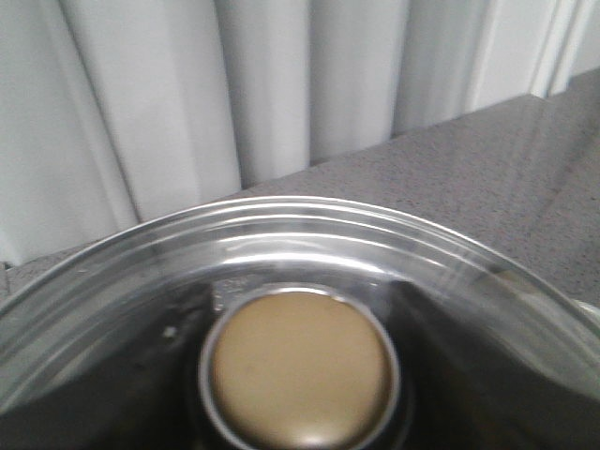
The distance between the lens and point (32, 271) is 37 cm.
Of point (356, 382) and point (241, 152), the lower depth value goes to point (356, 382).
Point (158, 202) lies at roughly 44 cm from the camera.
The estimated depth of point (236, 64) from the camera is 45 cm.
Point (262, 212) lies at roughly 22 cm from the camera.
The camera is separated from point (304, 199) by 22 cm.
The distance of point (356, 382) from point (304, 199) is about 14 cm.
